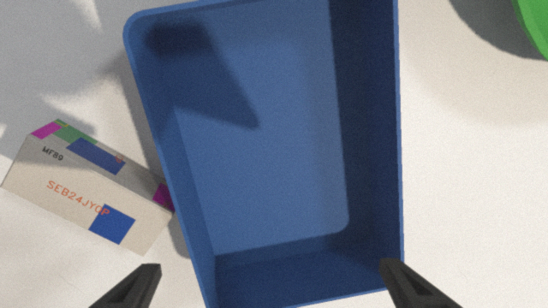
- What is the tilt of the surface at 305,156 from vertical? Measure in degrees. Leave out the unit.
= 90
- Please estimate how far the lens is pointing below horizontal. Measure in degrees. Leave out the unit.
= 68
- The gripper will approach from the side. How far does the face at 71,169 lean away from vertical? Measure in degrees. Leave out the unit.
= 90
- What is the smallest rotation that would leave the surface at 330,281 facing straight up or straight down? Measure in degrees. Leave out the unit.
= 90
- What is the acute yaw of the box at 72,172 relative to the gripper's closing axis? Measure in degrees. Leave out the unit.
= 37
